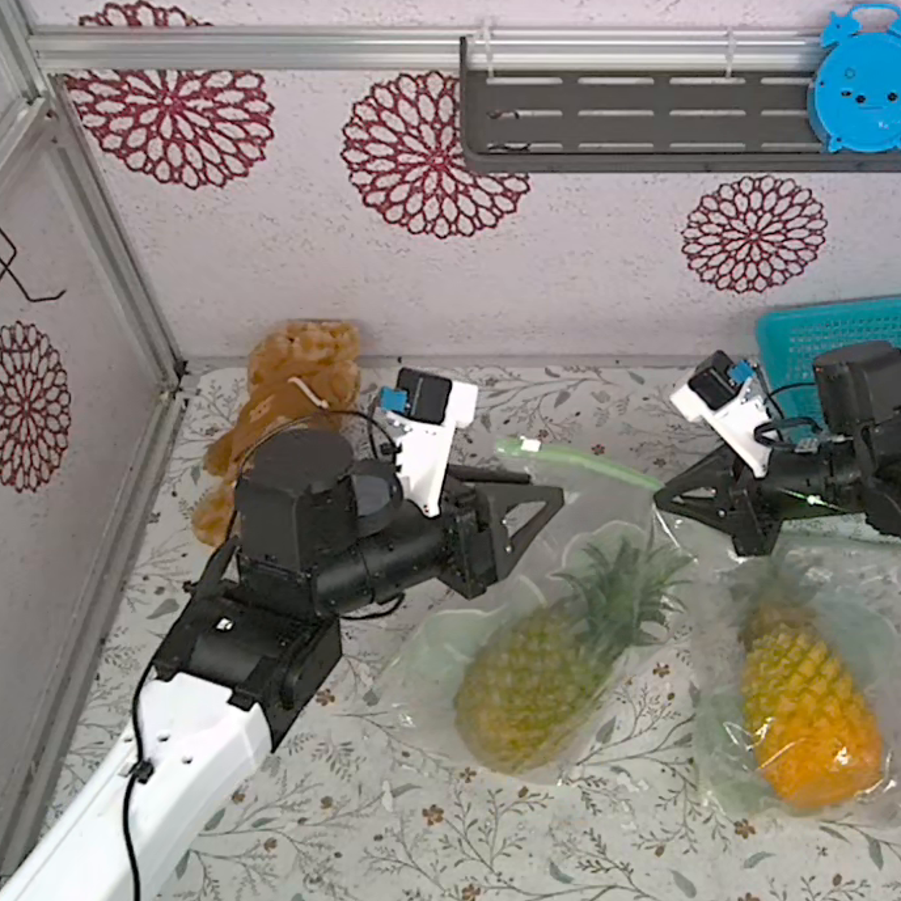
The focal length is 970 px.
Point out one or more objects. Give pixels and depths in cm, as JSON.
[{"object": "blue alarm clock", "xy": [870, 85], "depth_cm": 90.2}]
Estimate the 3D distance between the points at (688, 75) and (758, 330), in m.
0.300
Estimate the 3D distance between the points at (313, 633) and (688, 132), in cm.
66.1
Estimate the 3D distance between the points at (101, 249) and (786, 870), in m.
0.969
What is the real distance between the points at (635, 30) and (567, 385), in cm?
43.2
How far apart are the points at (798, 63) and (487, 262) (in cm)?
41.2
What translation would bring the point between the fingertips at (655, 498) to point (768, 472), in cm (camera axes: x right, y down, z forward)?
7.9, -2.3, -7.4
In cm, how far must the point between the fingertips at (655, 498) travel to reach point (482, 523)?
20.3
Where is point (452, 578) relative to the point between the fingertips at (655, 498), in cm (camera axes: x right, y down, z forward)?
-14.7, 4.7, -14.8
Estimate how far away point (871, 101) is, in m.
0.908
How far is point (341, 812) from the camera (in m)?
0.882
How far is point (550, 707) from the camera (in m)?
0.822
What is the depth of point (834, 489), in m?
0.715
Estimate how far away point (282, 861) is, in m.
0.854
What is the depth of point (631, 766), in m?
0.905
